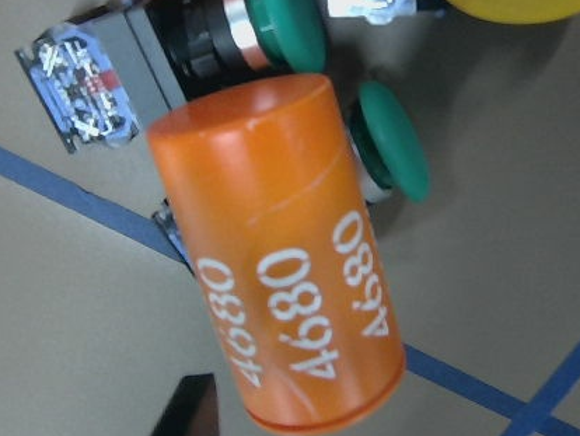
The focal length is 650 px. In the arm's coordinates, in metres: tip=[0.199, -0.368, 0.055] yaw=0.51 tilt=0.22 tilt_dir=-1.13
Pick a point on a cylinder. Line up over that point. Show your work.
Cylinder: pixel (254, 160)
Spot straight below the gripper: (408, 362)
Offset right in the picture ~ -0.033 m
Offset up in the picture ~ 0.062 m
Picture right, in the arm's axes = (cos(yaw), sin(yaw)) = (cos(0.51), sin(0.51)) = (0.873, 0.488)
Picture up, in the arm's axes = (-sin(yaw), cos(yaw)) = (-0.488, 0.873)
Move = offset right * picture right + offset up * picture up = -0.033 * (0.873, 0.488) + 0.062 * (-0.488, 0.873) = (-0.059, 0.038) m
Goal = tip + move = (0.199, -0.368) + (-0.059, 0.038) = (0.140, -0.330) m
Length of the move = sqrt((-0.059)**2 + 0.038**2) = 0.070 m
Already lined up (within 0.02 m)? 0.070 >= 0.02, so no
